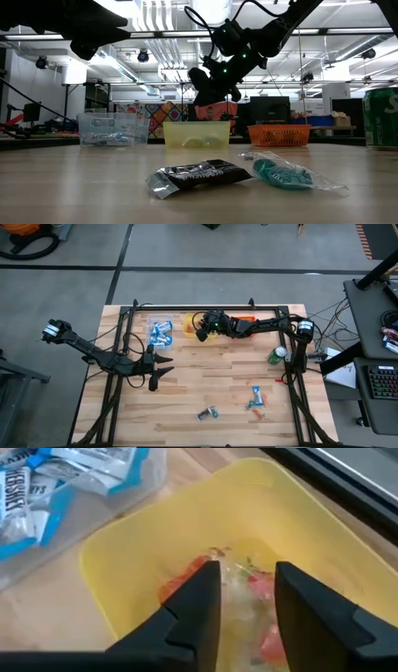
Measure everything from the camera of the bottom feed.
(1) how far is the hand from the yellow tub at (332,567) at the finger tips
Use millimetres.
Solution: Close to 109 millimeters.
